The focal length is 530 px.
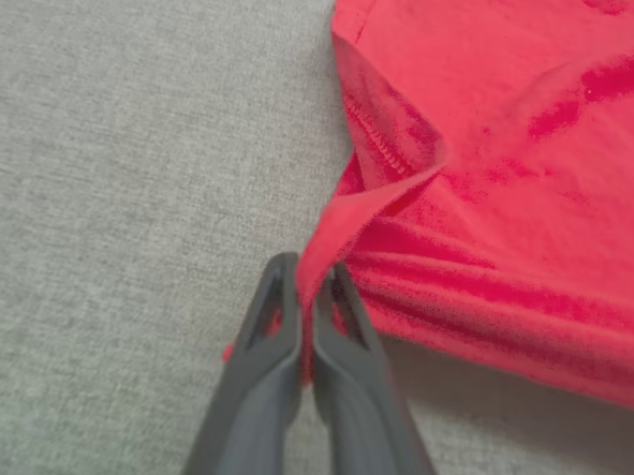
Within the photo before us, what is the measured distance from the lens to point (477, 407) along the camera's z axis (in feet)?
0.438

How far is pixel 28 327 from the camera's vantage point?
11.9 cm

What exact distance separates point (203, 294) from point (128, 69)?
0.092 meters

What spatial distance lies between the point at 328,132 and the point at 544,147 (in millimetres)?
85

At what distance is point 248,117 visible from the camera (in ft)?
0.579

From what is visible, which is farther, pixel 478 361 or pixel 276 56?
pixel 276 56

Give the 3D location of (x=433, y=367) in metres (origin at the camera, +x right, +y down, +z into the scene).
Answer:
(0.031, 0.034, 0.137)

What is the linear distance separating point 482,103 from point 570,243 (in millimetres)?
73

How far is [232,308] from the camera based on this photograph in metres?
0.133

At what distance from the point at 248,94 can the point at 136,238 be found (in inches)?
2.84

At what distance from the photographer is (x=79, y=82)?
0.169 meters

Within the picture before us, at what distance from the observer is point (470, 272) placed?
0.428 feet

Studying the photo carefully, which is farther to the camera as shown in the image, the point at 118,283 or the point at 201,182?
the point at 201,182

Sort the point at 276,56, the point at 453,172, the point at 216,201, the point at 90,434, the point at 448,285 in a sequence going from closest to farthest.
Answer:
1. the point at 90,434
2. the point at 448,285
3. the point at 216,201
4. the point at 453,172
5. the point at 276,56

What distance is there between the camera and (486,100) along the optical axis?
0.213 meters

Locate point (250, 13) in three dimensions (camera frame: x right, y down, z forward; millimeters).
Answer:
(-28, -96, 222)

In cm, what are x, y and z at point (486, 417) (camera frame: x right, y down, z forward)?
(4.3, 4.6, 13.3)

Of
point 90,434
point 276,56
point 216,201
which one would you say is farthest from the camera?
point 276,56

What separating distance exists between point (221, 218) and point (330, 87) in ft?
0.262

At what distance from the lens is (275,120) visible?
179mm

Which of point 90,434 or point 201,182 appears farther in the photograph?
point 201,182

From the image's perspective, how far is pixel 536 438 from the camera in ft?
0.435
